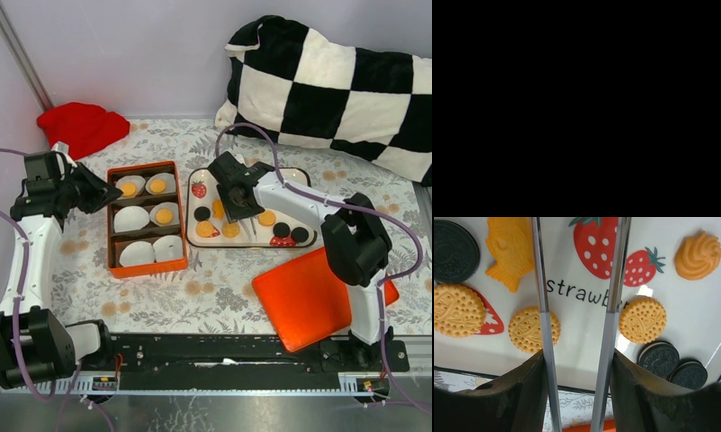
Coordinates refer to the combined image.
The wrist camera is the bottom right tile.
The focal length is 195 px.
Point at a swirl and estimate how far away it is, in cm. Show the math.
Location: (698, 254)
Opposite edges: (679, 247), (718, 266)
Apparent span = √((718 - 679)² + (266 - 247)²) = 43 px
Real span ≈ 3.9 cm
Distance = focal length · real span / apparent span = 195 · 3.9 / 43 = 17.7 cm
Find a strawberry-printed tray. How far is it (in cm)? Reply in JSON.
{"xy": [702, 306], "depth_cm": 20.4}
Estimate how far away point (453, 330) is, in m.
0.171
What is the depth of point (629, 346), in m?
0.215
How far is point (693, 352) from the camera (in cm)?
22.8
